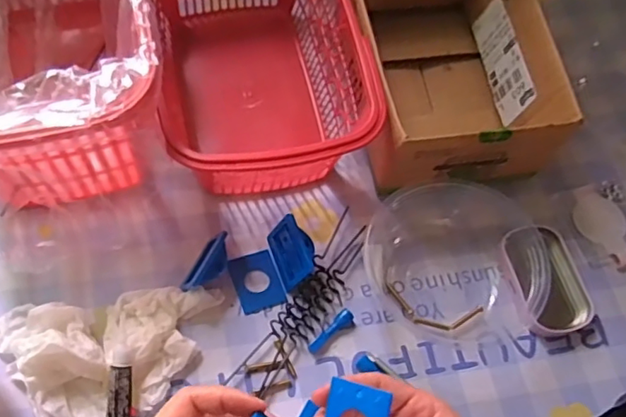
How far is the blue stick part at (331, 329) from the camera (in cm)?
37.7
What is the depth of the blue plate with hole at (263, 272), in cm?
39.4
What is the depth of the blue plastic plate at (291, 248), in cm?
39.0
